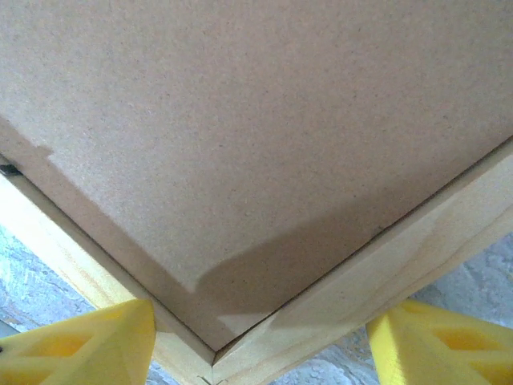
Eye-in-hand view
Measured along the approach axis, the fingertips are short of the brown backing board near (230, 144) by 1.6cm.
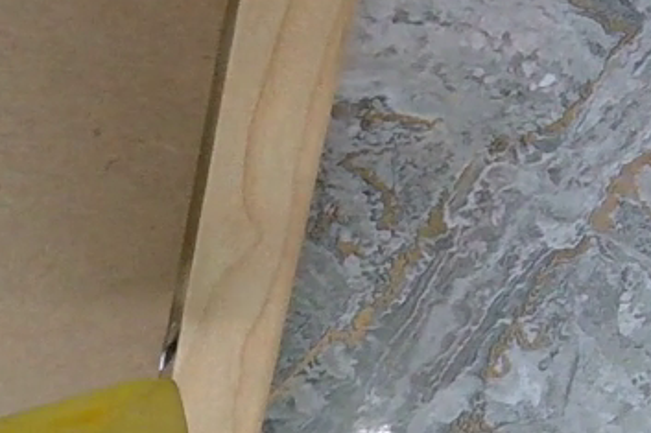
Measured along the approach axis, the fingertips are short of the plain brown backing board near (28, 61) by 2.2cm.
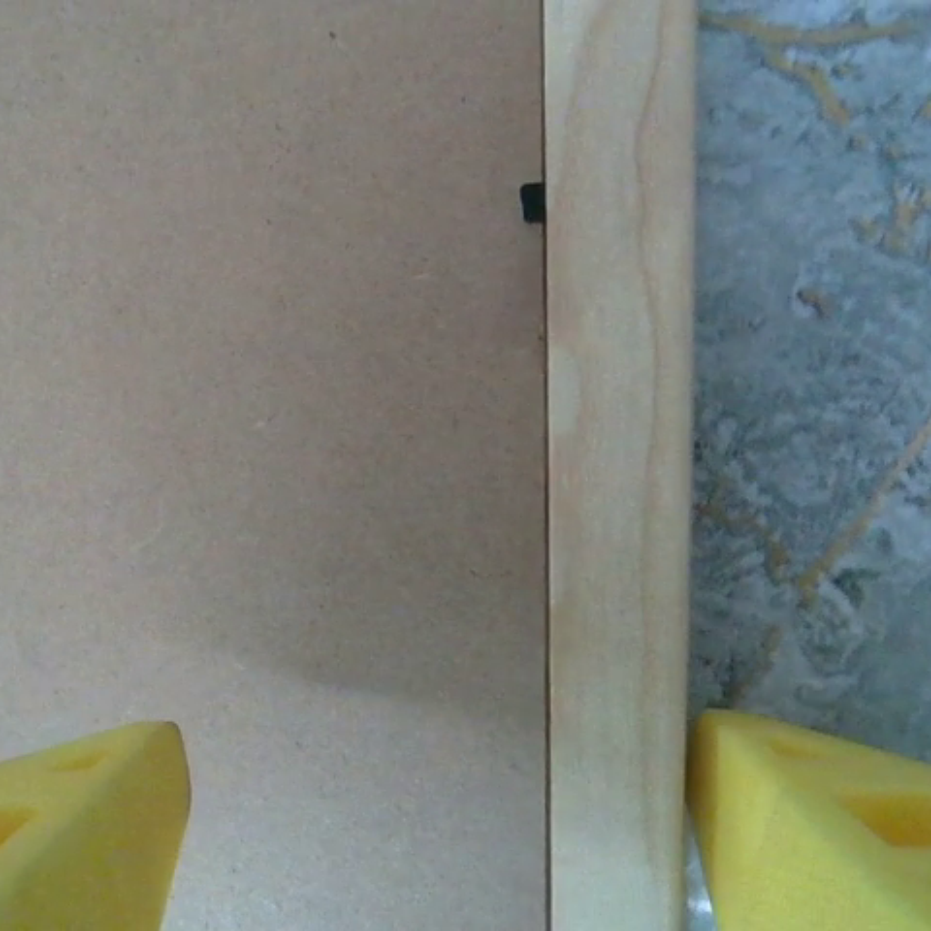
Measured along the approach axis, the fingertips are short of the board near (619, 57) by 1.9cm.
